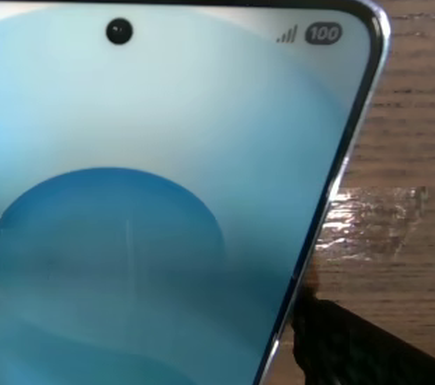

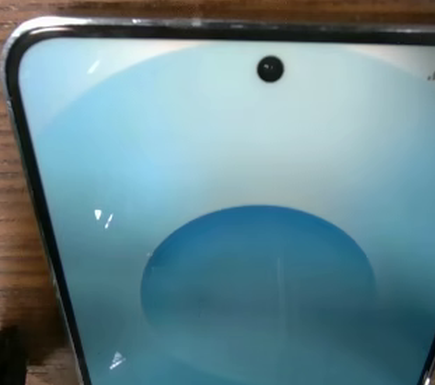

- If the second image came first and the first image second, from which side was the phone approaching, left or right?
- right
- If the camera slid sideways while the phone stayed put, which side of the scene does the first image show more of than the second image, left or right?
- right
